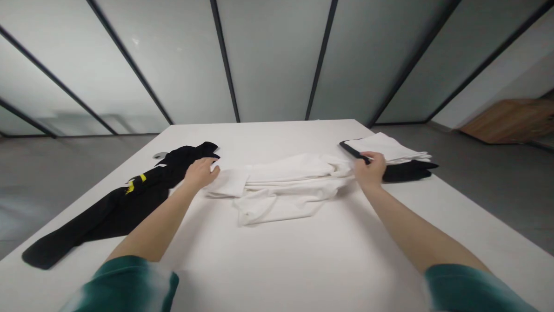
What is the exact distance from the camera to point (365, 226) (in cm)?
39.4

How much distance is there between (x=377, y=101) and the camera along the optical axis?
6.937 ft

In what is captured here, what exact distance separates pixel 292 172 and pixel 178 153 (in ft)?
1.74

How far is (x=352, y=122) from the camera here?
972mm

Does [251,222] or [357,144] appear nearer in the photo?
[251,222]

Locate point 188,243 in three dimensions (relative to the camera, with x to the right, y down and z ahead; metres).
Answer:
(-0.212, 0.279, 0.323)

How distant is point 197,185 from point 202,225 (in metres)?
0.14

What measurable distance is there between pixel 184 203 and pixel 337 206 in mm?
411

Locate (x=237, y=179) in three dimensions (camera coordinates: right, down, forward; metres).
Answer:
(-0.137, 0.105, 0.474)

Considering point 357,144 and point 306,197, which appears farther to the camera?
point 357,144

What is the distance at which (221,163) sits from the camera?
57.0 centimetres

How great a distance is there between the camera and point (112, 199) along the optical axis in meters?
0.41

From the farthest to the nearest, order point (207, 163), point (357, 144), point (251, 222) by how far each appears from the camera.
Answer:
point (357, 144) → point (207, 163) → point (251, 222)

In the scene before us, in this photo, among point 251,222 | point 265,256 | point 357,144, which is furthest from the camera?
point 357,144

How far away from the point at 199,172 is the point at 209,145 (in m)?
0.33

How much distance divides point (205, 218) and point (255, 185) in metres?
0.18

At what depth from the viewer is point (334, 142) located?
73.7 centimetres

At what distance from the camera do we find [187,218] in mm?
376

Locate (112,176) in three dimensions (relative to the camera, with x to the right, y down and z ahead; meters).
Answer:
(-0.650, 0.109, 0.499)

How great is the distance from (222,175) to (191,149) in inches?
11.39

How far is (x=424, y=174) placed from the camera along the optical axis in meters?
0.56

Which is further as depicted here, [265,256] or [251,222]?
[251,222]

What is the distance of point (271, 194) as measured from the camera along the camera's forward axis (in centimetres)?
43.2
